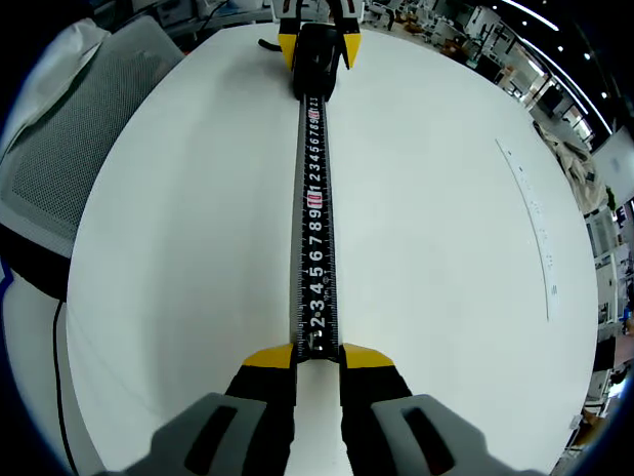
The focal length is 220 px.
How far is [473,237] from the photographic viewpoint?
0.558 ft

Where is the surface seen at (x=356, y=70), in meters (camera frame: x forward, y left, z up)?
(0.254, -0.060, 0.255)

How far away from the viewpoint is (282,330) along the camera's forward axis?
129 millimetres

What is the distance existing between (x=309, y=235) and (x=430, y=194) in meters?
0.124

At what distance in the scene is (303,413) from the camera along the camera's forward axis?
0.110 m

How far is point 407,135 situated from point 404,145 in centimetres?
1.9

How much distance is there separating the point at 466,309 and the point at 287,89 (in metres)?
0.296

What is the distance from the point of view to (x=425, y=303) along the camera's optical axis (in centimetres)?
14.5

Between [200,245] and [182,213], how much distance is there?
3.4 cm

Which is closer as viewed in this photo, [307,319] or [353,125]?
[307,319]

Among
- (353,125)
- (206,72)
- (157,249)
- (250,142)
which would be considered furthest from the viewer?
(206,72)

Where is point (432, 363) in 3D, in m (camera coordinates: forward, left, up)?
(0.128, -0.088, -0.095)

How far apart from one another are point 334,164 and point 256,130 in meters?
0.083

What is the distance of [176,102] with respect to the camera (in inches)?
7.88

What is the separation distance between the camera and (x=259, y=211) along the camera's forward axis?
6.14 inches

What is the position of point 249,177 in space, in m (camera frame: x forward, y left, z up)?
(0.165, 0.055, 0.049)

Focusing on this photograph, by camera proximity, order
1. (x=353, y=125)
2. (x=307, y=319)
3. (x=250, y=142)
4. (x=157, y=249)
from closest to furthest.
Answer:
1. (x=307, y=319)
2. (x=157, y=249)
3. (x=250, y=142)
4. (x=353, y=125)

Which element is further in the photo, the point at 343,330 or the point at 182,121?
the point at 182,121

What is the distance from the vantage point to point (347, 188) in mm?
171

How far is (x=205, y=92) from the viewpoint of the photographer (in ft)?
0.681

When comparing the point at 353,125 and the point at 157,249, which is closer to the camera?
the point at 157,249

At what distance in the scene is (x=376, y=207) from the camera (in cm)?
16.7

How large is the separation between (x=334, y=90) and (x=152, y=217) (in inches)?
9.49
